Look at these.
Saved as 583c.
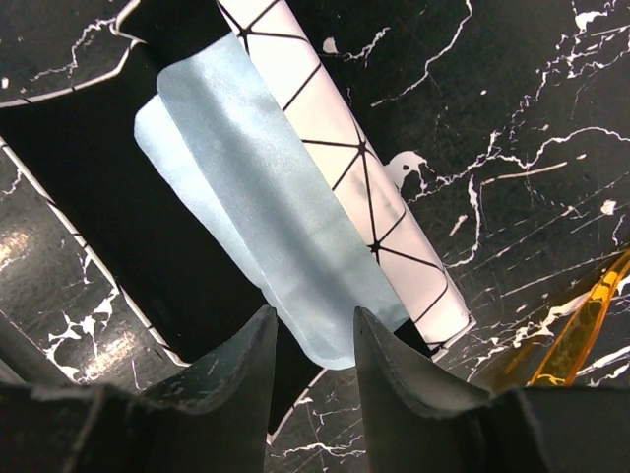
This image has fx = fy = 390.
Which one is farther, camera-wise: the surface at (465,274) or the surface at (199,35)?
The surface at (465,274).

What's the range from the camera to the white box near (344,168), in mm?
Roughly 132 millimeters.

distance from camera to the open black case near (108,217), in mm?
Roughly 140 millimeters.

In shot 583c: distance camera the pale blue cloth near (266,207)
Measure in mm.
Roughly 155 millimeters.

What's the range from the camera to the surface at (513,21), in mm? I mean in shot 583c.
Roughly 145 millimeters.

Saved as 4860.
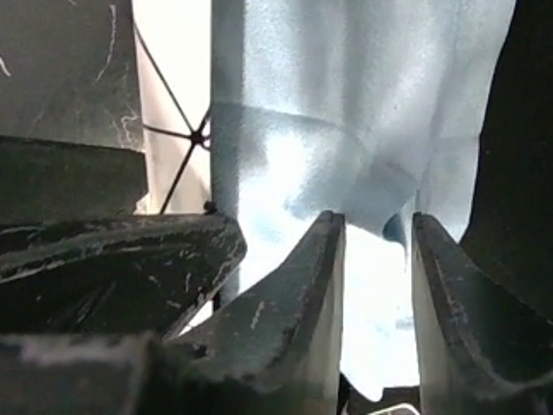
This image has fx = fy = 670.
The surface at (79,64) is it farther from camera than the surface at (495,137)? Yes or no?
Yes.

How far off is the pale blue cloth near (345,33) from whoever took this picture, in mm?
Roughly 126 millimeters.

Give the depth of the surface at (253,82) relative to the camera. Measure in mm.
Roughly 135 millimeters.

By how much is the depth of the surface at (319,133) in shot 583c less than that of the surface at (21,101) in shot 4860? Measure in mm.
67 millimeters.

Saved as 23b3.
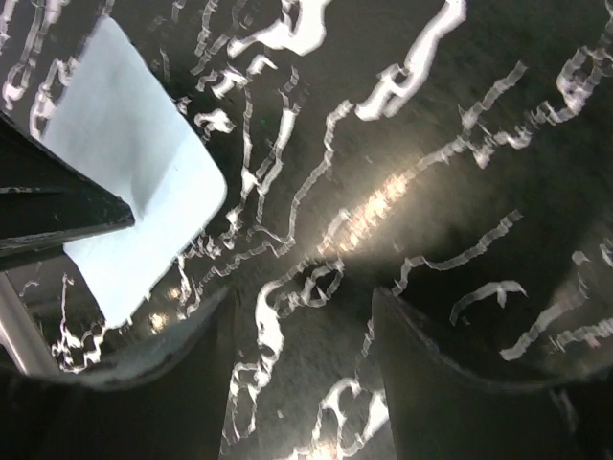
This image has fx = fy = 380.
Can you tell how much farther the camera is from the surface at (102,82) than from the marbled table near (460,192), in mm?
Roughly 87 millimeters.

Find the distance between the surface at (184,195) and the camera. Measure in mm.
Roughly 198 millimeters.

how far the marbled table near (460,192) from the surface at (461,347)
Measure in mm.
Roughly 70 millimeters.

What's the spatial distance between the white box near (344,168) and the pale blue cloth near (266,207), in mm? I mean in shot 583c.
Roughly 40 millimeters.

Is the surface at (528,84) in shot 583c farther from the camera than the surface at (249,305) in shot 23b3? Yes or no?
No.

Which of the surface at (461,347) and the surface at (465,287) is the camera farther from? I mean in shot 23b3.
The surface at (465,287).

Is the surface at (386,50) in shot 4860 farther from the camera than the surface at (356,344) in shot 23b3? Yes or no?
No.

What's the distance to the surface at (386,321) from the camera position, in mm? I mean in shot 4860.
Roughly 170 millimeters.

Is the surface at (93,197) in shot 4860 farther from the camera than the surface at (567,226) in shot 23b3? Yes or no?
Yes.

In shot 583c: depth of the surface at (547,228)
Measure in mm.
Roughly 168 millimeters.

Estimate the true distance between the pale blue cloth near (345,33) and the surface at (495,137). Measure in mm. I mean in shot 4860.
Roughly 37 millimeters.

